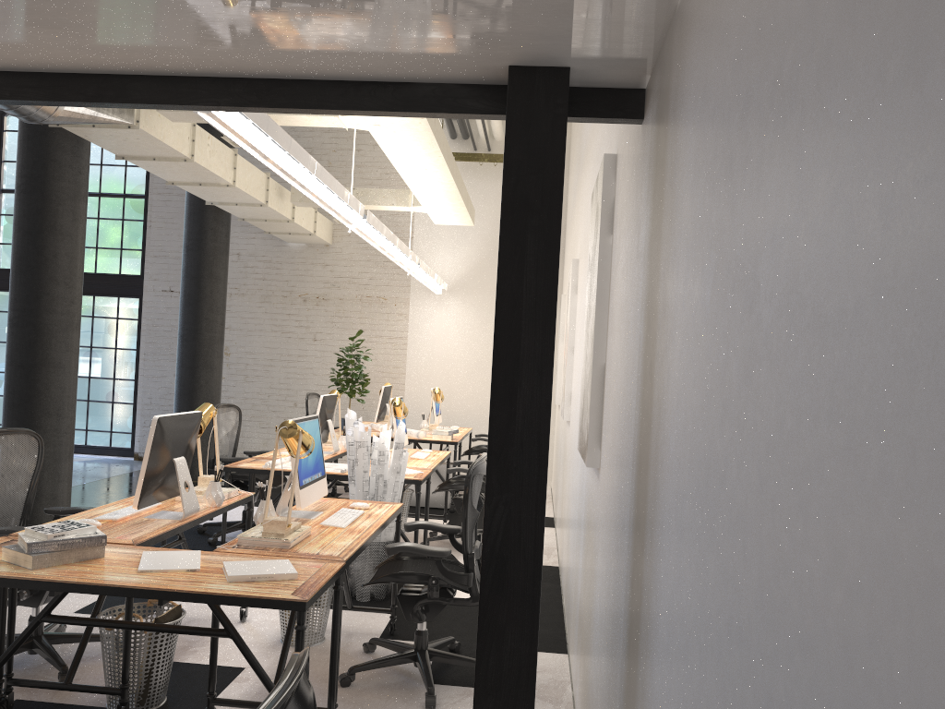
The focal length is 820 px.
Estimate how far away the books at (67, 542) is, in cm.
294.7
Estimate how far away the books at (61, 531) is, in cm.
295.6
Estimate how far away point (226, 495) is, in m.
4.333
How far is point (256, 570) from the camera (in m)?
2.890
